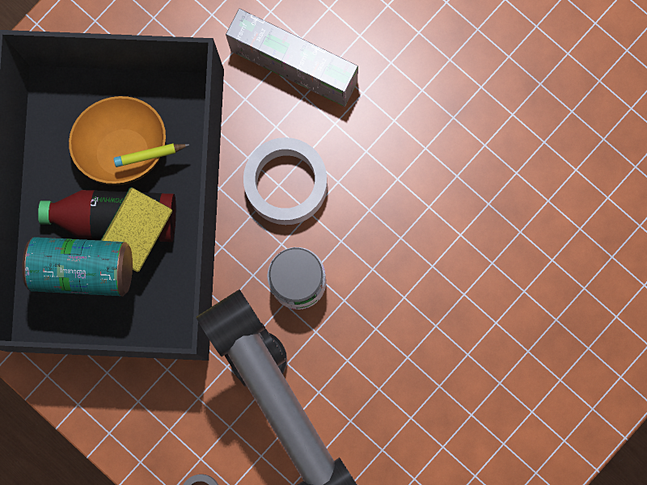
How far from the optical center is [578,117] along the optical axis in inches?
82.65

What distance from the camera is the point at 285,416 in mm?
1829

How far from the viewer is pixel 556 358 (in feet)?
6.769

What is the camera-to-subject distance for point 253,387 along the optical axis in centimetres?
182.8

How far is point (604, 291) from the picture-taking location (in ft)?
6.799

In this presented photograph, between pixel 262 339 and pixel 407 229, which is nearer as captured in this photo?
pixel 262 339

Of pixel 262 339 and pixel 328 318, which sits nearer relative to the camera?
pixel 262 339

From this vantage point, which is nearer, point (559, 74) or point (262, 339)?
point (262, 339)

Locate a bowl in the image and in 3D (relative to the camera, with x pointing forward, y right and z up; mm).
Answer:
[116, 138], at (2097, -269, 135)

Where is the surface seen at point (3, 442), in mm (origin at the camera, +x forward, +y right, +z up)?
(2945, -582, -364)

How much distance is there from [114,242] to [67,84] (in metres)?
0.275

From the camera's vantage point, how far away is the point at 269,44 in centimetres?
202.3

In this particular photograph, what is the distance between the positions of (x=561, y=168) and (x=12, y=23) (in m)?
1.336

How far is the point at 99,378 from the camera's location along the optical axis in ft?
6.790

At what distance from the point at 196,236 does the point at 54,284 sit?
0.727ft

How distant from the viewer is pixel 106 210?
203.0 cm

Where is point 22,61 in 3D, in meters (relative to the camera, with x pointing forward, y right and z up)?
(2.069, -0.385, 0.231)

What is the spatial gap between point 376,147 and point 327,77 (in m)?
0.133
